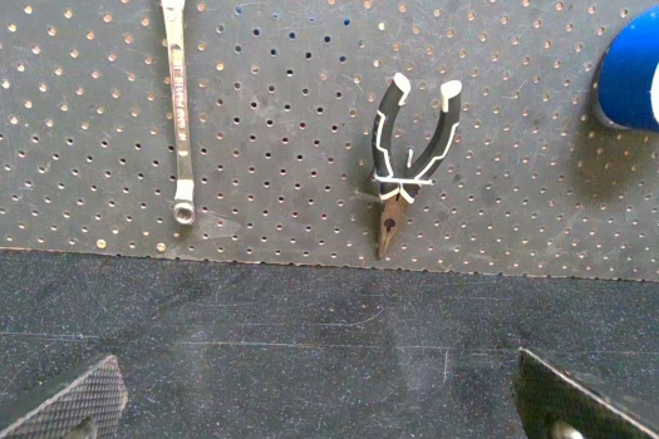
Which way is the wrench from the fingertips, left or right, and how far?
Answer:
left 4.7 in
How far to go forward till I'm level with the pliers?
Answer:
9.0 in
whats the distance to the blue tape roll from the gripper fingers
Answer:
13.4 in
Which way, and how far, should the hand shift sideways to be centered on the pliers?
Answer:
right 2.1 in
